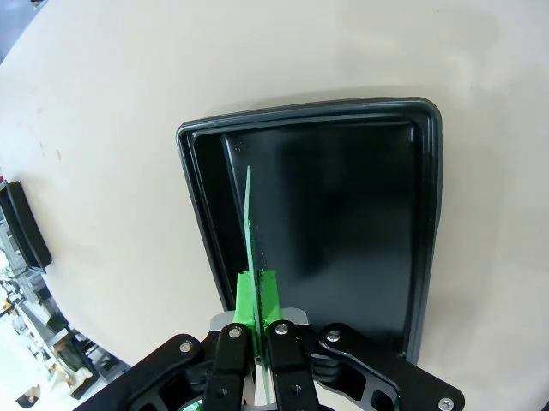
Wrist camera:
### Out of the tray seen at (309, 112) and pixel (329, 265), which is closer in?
the tray seen at (309, 112)

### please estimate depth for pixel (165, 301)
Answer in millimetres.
about 315 millimetres

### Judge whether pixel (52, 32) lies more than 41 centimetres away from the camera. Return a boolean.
false

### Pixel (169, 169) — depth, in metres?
about 0.228 metres

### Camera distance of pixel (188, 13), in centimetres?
about 16.5 centimetres

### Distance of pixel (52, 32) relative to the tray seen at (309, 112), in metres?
about 0.313 metres

